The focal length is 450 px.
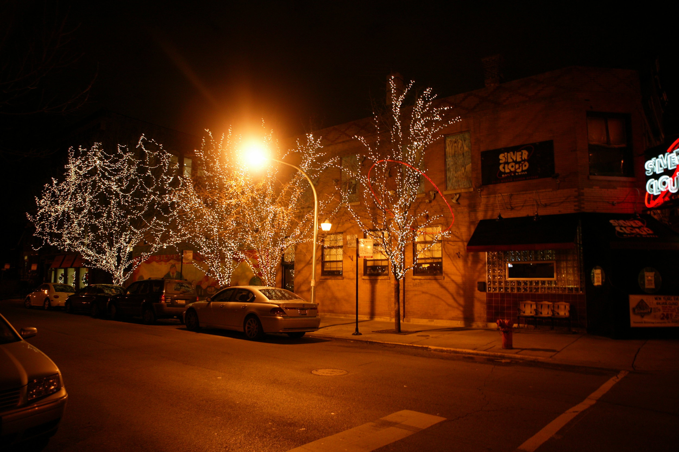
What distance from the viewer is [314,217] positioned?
1628 cm

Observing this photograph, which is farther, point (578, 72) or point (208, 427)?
point (578, 72)

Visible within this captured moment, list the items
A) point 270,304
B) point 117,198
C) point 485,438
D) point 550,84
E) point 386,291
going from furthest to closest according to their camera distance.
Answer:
point 117,198, point 386,291, point 550,84, point 270,304, point 485,438

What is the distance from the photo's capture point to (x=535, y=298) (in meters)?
14.6

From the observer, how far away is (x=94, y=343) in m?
11.4

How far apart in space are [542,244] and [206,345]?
9.96 meters

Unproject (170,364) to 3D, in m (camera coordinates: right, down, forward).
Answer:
(-3.31, 2.72, 8.82)

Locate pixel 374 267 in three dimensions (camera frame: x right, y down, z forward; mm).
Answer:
(1461, 1702, 18516)

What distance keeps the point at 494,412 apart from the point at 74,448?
16.2ft

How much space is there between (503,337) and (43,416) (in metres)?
9.89

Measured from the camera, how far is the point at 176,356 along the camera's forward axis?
382 inches

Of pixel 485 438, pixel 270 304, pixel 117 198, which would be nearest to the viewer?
pixel 485 438

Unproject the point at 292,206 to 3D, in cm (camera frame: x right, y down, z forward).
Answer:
(-200, -81, 1908)

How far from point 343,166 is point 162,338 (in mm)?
10560

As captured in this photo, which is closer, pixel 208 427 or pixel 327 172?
pixel 208 427

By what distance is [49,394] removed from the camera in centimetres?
440

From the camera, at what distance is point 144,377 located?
7660mm

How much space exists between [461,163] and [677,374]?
9.73 m

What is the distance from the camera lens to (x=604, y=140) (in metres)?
14.5

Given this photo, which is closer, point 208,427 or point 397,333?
point 208,427

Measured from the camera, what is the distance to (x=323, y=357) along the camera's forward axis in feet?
33.1

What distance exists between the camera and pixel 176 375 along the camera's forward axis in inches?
311

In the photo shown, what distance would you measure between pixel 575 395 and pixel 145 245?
30.1 meters
